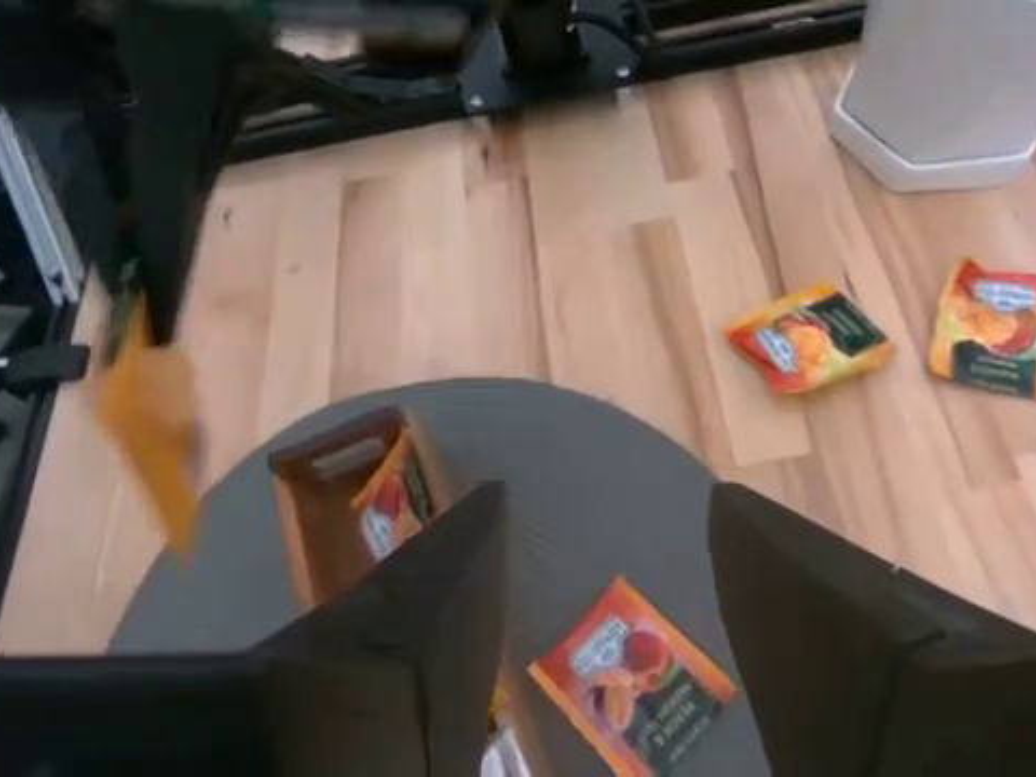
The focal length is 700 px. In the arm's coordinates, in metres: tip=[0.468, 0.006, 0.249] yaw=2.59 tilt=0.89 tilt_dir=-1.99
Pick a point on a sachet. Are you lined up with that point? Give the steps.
Sachet: at (631, 680)
Going straight down, the gripper lands at: (660, 696)
Gap right in the image ≈ -0.014 m
Gap up in the image ≈ 0.007 m
Image right, in the arm's axes = (cos(yaw), sin(yaw)) = (cos(2.59), sin(2.59)) = (-0.852, 0.524)
Image up, in the arm's axes = (-sin(yaw), cos(yaw)) = (-0.524, -0.852)
Move = gap right × image right + gap up × image up = -0.014 × (-0.852, 0.524) + 0.007 × (-0.524, -0.852) = (0.008, -0.013) m
New position = tip + move = (0.468, 0.006) + (0.008, -0.013) = (0.476, -0.007) m
Distance to move = √(0.008² + (-0.013)²) = 0.015 m
Lined up (within 0.02 m)? 0.015 < 0.02, so yes
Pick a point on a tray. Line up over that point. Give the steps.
Tray: at (331, 527)
Going straight down, the gripper lands at: (660, 696)
Gap right in the image ≈ -0.171 m
Gap up in the image ≈ 0.086 m
Image right, in the arm's axes = (cos(yaw), sin(yaw)) = (cos(2.59), sin(2.59)) = (-0.852, 0.524)
Image up, in the arm's axes = (-sin(yaw), cos(yaw)) = (-0.524, -0.852)
Move = gap right × image right + gap up × image up = -0.171 × (-0.852, 0.524) + 0.086 × (-0.524, -0.852) = (0.101, -0.163) m
New position = tip + move = (0.468, 0.006) + (0.101, -0.163) = (0.569, -0.157) m
Distance to move = √(0.101² + (-0.163)²) = 0.192 m
Lined up before the move (within 0.02 m)? 0.192 ≥ 0.02, so no
